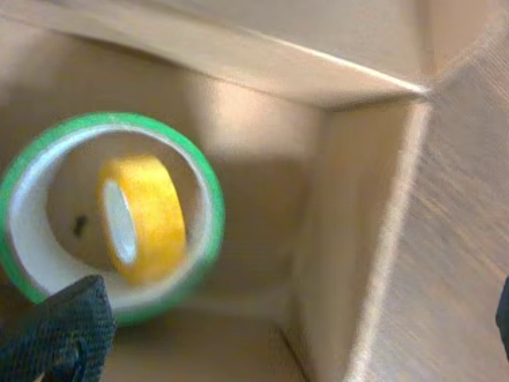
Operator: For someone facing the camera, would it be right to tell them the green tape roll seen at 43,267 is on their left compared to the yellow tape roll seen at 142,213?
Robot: No.
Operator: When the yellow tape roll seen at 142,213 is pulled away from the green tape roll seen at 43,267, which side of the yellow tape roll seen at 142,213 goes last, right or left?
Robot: Left.
